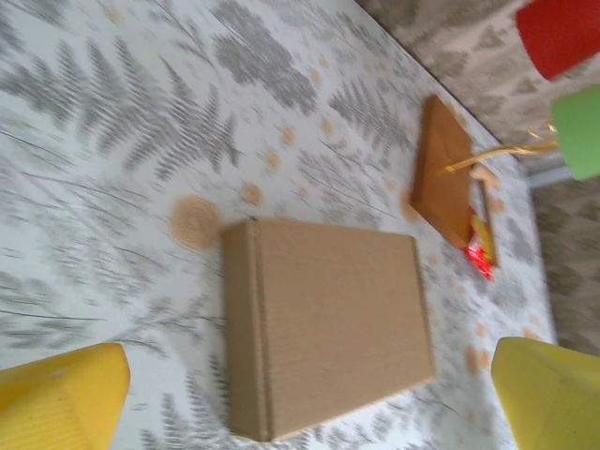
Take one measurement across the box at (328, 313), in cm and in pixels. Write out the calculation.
True size ≈ 13.8 cm
Opposite edges: (325, 225), (333, 417)
Size in the image = √((333 - 325)² + (417 - 225)²) = 192 px
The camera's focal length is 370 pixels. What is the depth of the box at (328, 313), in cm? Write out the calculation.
Depth = focal length · true size / size in the image = 370 · 13.8 / 192 = 26.6 cm
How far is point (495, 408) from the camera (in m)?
0.484
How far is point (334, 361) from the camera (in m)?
0.262
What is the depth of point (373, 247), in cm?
32.5
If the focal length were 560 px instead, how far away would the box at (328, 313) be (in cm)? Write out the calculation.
Depth = focal length · true size / size in the image = 560 · 13.8 / 192 = 40.2 cm
